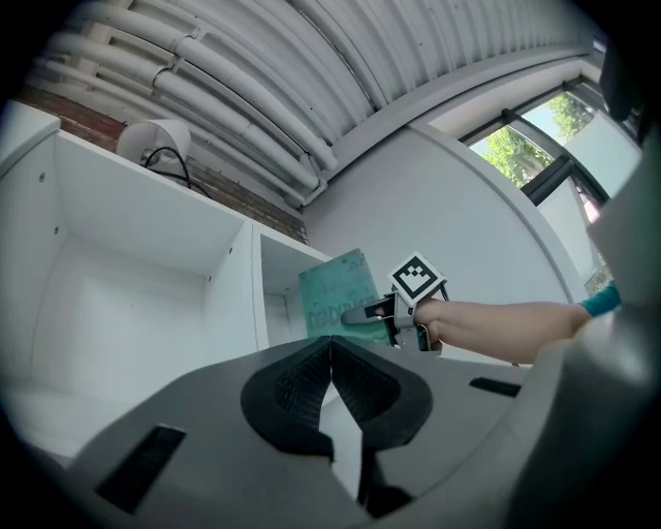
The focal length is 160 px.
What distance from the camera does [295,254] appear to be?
359mm

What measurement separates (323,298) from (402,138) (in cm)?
115.8

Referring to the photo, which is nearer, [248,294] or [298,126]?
[248,294]

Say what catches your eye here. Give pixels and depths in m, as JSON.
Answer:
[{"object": "book", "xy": [328, 301], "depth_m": 0.330}]

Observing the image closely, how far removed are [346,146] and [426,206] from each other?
0.703 meters

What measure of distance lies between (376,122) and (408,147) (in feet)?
0.998

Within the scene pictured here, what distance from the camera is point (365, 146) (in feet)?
2.981

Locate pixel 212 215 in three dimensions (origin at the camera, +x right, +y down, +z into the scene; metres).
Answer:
(-0.194, -0.080, 0.219)

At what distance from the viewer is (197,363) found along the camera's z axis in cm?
23.9

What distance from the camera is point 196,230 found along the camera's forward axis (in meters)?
0.227

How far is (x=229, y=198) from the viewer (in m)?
0.656

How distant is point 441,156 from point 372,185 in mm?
440

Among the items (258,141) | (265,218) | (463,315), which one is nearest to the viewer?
(463,315)

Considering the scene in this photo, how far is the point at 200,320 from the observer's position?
0.291 metres

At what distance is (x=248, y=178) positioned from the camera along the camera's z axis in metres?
0.854

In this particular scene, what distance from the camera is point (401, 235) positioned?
0.710 metres

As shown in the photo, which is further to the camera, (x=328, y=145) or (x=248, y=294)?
(x=328, y=145)

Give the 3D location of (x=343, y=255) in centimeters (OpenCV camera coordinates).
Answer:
(3.3, -1.7, 34.7)
